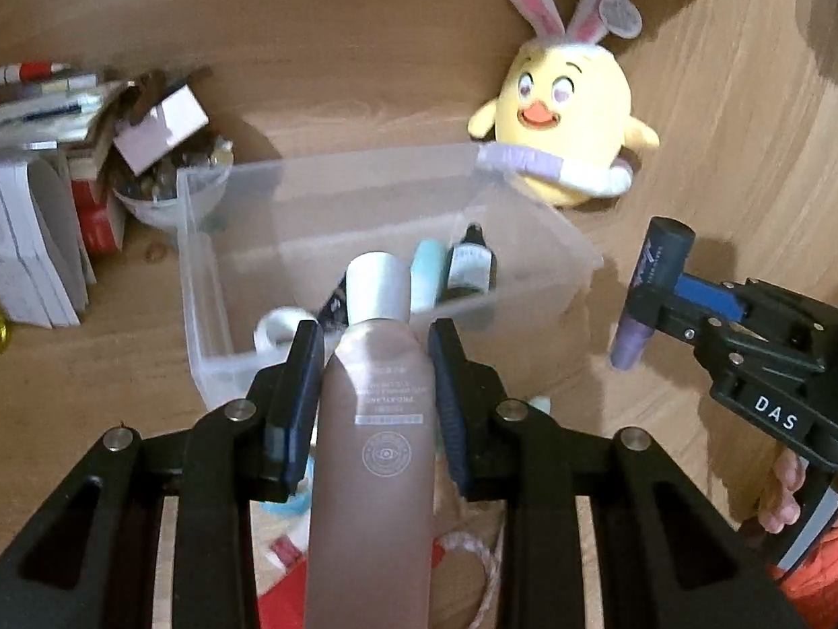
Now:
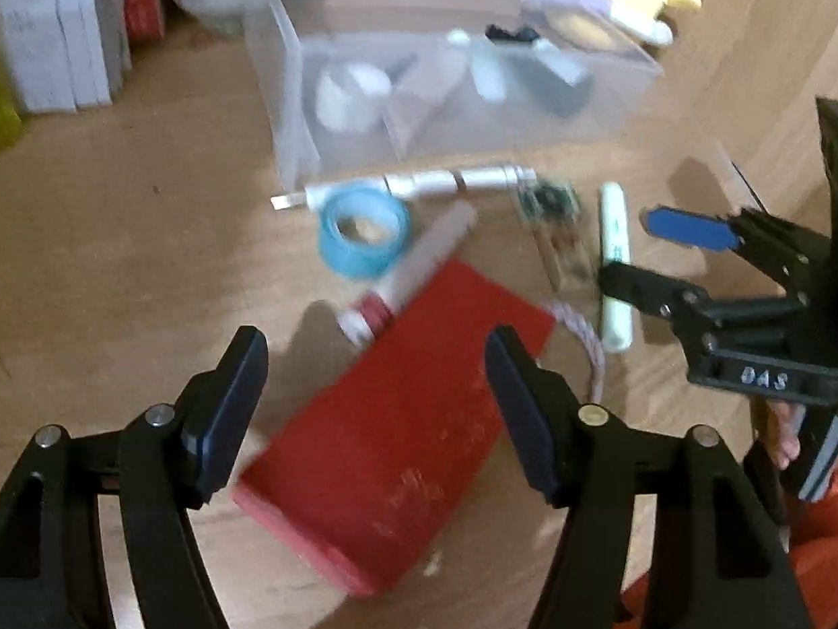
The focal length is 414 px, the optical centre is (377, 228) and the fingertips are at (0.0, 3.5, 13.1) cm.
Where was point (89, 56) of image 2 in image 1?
[53, 289]
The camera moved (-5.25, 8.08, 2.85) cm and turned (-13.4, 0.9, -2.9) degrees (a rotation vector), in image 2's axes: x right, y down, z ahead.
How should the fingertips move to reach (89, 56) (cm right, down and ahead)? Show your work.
Same point in image 1: (53, 289)
Lens distortion: too large to triangulate
Estimated depth ≈ 18.4 cm
Right of the camera ≈ -16.8 cm
Down from the camera ≈ -10.1 cm
From the fingertips = (right, down, depth) − fingertips = (-16.8, -10.1, 18.4) − (0.0, 3.5, 13.1) = (-16.8, -13.6, 5.3) cm
Between the fingers? no
